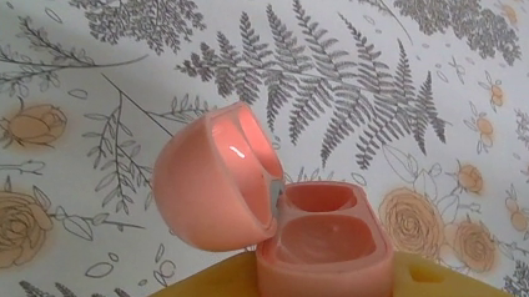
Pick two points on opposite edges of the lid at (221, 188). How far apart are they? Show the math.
Physical size ≈ 2.0 cm
Endpoints: (189, 125), (249, 244)
Size in pixels = sqrt((249 - 189)^2 + (244 - 125)^2) = 133 px
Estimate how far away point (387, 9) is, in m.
0.320
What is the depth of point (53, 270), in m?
0.165
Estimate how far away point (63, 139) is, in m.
0.186
